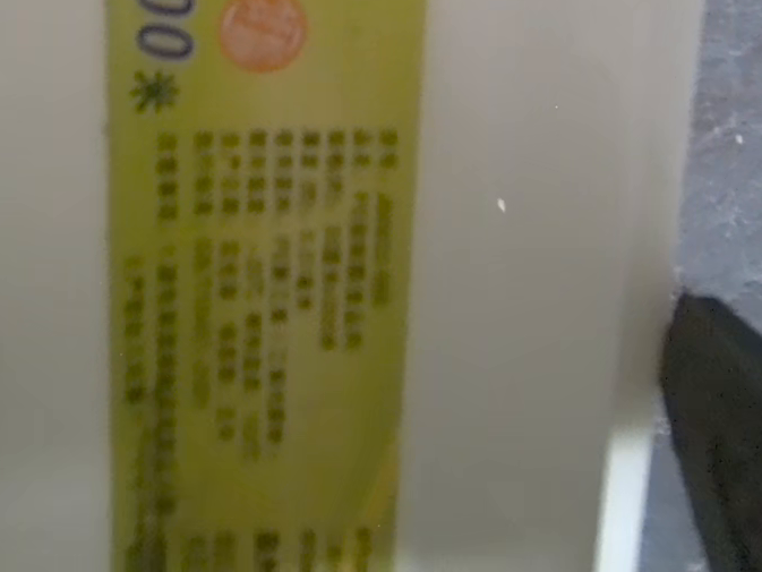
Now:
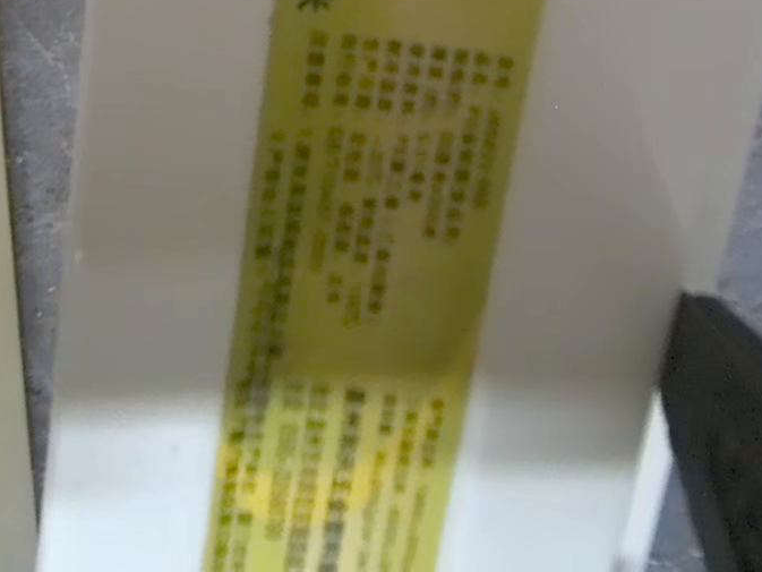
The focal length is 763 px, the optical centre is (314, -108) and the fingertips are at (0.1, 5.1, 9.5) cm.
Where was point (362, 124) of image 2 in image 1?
[232, 231]
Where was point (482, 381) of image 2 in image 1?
[410, 500]
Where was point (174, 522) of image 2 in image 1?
out of view
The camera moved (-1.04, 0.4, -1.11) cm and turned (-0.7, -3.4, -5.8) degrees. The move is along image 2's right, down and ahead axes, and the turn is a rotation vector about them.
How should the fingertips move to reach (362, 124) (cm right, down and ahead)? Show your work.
In image 1: (232, 231)
Lens distortion: small
Corrected for the turn = (232, 231) rotated by (0.7, 3.4, 5.8) degrees = (245, 210)
Parallax in x = 245 - 362 = -117 px
Pixels from centre = 245 - 314 = -69 px
Depth = (focal length * move right - pixels from centre * move ahead) / parallax = (763 * (-1.04) - (-69) * (-1.11)) / (-117) = (-793.52 - 76.59) / (-117) = -870.11 / (-117) = 7.4 cm
Right of the camera ~ 0.5 cm
Down from the camera ~ 2.1 cm
From the fingertips = (right, down, depth) - fingertips = (0.5, 2.1, 7.4) - (0.1, 5.1, 9.5) = (0.4, -3.0, -2.1) cm
Between the fingers? no
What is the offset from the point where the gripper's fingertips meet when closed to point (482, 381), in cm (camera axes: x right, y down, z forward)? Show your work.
In image 1: (410, 500)
Lens distortion: small
Corrected for the turn = (410, 500) rotated by (0.7, 3.4, 5.8) degrees = (394, 498)
Parallax in y = 498 - 381 = 117 px
Pixels from centre = 498 - (-108) = 606 px
Depth = (focal length * move down - pixels from centre * move ahead) / parallax = (763 * 0.4 - 606 * (-1.11)) / 117 = (305.2 - (-672.66)) / 117 = 977.86 / 117 = 8.4 cm
Right of the camera ~ 1.8 cm
Down from the camera ~ 5.0 cm
From the fingertips = (right, down, depth) - fingertips = (1.8, 5.0, 8.4) - (0.1, 5.1, 9.5) = (1.7, -0.1, -1.1) cm
Between the fingers? yes
